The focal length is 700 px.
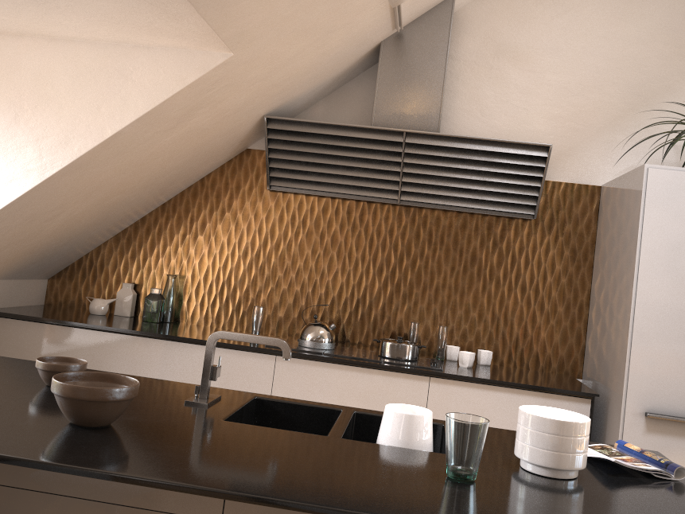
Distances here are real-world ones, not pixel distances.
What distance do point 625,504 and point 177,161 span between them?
2.75 meters

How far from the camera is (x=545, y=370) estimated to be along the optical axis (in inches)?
155

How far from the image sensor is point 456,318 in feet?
13.1

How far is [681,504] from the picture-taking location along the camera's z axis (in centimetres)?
169

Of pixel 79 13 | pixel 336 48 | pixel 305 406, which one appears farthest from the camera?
pixel 336 48

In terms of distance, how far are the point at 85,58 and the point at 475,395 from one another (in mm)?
2325

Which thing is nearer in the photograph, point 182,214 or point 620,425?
point 620,425

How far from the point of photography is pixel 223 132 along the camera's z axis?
368cm

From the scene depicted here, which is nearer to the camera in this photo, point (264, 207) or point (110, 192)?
point (110, 192)

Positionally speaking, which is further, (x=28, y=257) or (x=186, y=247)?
(x=186, y=247)

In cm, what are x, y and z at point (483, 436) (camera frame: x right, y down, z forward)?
(33, 41, 165)

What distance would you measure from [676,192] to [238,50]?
2027 mm

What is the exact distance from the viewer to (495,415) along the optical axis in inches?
133

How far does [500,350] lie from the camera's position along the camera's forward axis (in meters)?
3.97

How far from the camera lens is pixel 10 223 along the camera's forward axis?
319 cm

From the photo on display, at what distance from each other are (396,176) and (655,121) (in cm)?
149

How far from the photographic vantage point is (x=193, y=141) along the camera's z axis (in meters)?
3.55

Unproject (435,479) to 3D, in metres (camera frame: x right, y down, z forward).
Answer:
(0.21, 0.51, 1.65)

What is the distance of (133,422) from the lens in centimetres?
183

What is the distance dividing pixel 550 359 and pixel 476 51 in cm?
180

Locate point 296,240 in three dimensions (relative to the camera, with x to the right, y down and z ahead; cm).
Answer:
(-27, -10, 412)

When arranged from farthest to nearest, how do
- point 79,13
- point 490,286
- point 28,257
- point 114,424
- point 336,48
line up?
point 490,286
point 28,257
point 336,48
point 79,13
point 114,424

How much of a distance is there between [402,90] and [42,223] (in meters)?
1.95
